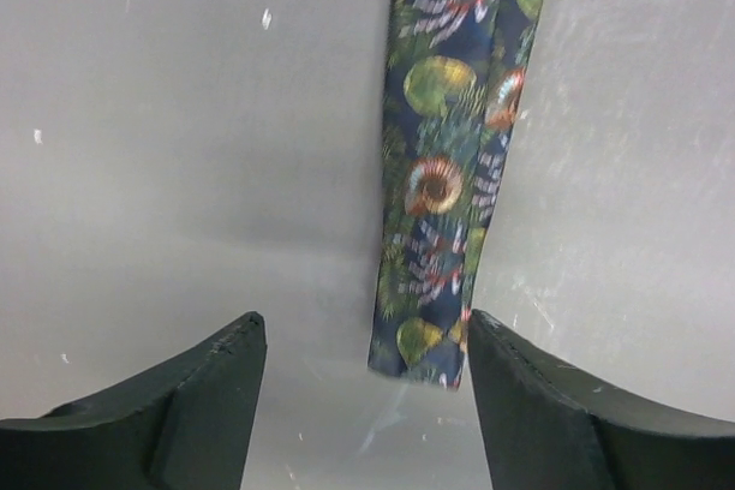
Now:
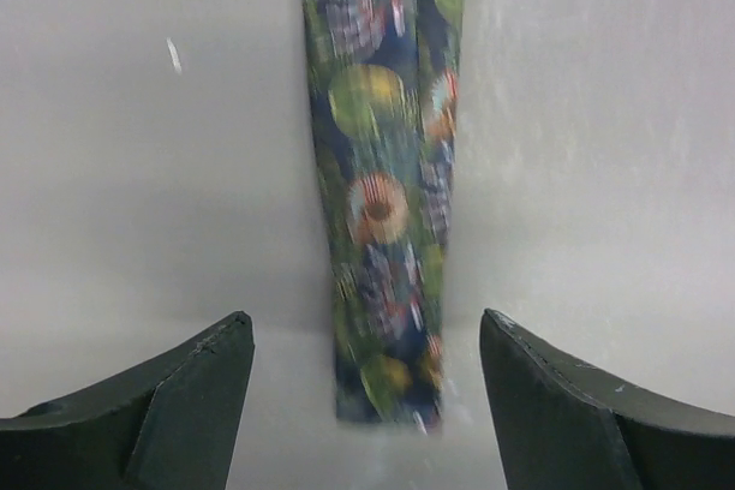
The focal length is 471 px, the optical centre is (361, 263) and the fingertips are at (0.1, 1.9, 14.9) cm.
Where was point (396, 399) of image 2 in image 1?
[426, 359]
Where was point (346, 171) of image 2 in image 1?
[411, 151]
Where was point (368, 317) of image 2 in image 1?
[410, 282]
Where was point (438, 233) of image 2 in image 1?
[484, 214]
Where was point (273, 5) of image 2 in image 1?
out of view
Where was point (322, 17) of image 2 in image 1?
[409, 7]
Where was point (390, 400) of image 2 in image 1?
[421, 360]
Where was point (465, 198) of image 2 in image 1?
[513, 186]
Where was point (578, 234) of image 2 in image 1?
[611, 232]
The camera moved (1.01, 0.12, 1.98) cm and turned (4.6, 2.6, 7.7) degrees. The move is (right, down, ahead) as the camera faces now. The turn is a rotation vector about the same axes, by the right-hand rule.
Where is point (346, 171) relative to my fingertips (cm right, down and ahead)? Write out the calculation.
In image 1: (411, 151)
Lens distortion: small
Without the rotation = (411, 151) rotated by (-4.6, -2.6, -7.7) degrees = (376, 186)
Disparity in x = 376 - 346 = 30 px
Pixels from centre = 376 - 361 = 15 px
Depth = (focal length * move right - pixels from centre * move ahead) / disparity = (471 * 1.01 - 15 * 1.98) / 30 = (475.71 - 29.7) / 30 = 446.01 / 30 = 14.9 cm
Right of the camera = (x - centre x) * depth / focal length = (346 - 361) * 14.9 / 471 = -0.5 cm
Down from the camera = (y - centre y) * depth / focal length = (171 - 263) * 14.9 / 471 = -2.9 cm
Offset = (right, down, depth) - fingertips = (-0.5, -2.9, 14.9) - (0.1, 1.9, 14.9) = (-0.6, -4.8, 0.0) cm
If I closed now, would that point be between the fingertips? no
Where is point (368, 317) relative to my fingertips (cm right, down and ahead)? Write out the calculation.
In image 1: (410, 282)
Lens distortion: small
Without the rotation = (410, 282) rotated by (-4.6, -2.6, -7.7) degrees = (393, 314)
Disparity in x = 393 - 368 = 25 px
Pixels from centre = 393 - 361 = 32 px
Depth = (focal length * move right - pixels from centre * move ahead) / disparity = (471 * 1.01 - 32 * 1.98) / 25 = (475.71 - 63.36) / 25 = 412.35 / 25 = 16.5 cm
Right of the camera = (x - centre x) * depth / focal length = (368 - 361) * 16.5 / 471 = 0.2 cm
Down from the camera = (y - centre y) * depth / focal length = (317 - 263) * 16.5 / 471 = 1.9 cm
Offset = (right, down, depth) - fingertips = (0.2, 1.9, 16.5) - (0.1, 1.9, 14.9) = (0.1, 0.0, 1.6) cm
If I closed now, would that point be between the fingertips? maybe
